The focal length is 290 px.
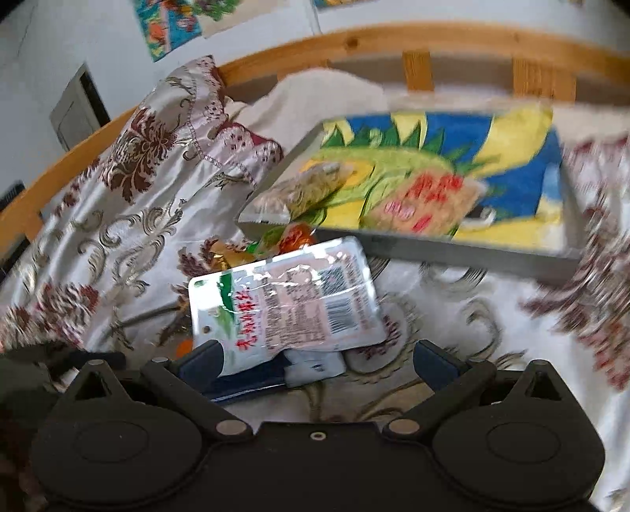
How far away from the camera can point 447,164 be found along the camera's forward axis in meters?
0.315

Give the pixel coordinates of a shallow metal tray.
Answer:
(433, 247)

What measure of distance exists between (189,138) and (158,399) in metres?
0.502

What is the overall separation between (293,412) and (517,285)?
0.198 metres

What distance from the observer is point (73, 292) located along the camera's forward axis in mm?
297

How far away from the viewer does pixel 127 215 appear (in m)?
0.389

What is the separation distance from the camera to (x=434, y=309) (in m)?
0.218

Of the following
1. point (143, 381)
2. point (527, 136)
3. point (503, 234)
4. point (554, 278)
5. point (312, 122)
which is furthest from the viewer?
point (312, 122)

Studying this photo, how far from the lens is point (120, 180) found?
1.189 ft

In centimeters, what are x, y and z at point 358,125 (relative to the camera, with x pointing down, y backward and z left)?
(-22.7, -41.6, -6.1)

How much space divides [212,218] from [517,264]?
340mm

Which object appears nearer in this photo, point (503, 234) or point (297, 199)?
point (503, 234)

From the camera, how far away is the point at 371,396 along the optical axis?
18.0cm

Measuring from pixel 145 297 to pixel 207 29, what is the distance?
67.1 centimetres

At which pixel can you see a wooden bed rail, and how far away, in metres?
[393,39], 0.363 metres

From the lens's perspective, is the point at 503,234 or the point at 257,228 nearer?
the point at 503,234

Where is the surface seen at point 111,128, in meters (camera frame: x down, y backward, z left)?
(-0.303, -0.452, 0.438)

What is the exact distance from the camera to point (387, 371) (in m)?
0.195

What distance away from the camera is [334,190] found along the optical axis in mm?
354
